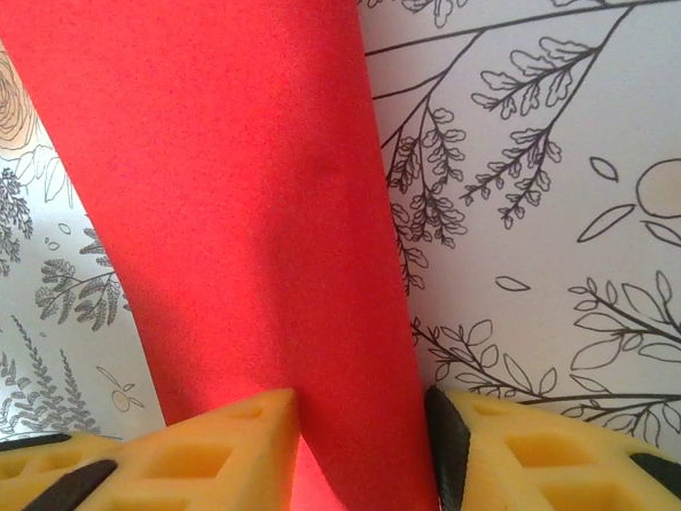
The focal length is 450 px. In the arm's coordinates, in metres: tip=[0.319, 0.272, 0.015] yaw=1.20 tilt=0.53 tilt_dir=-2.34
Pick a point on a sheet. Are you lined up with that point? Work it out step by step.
Sheet: pixel (226, 133)
Spot straight below the gripper: (371, 406)
Offset right in the picture ≈ -0.030 m
Offset up in the picture ≈ 0.055 m
Picture right, in the arm's axes = (cos(yaw), sin(yaw)) = (cos(1.20), sin(1.20)) = (0.362, 0.932)
Picture up, in the arm's axes = (-sin(yaw), cos(yaw)) = (-0.932, 0.362)
Move = offset right * picture right + offset up * picture up = -0.030 * (0.362, 0.932) + 0.055 * (-0.932, 0.362) = (-0.062, -0.008) m
Goal = tip + move = (0.319, 0.272) + (-0.062, -0.008) = (0.257, 0.264) m
Length of the move = sqrt((-0.062)^2 + (-0.008)^2) = 0.063 m
Lined up (within 0.02 m)? 0.063 >= 0.02, so no
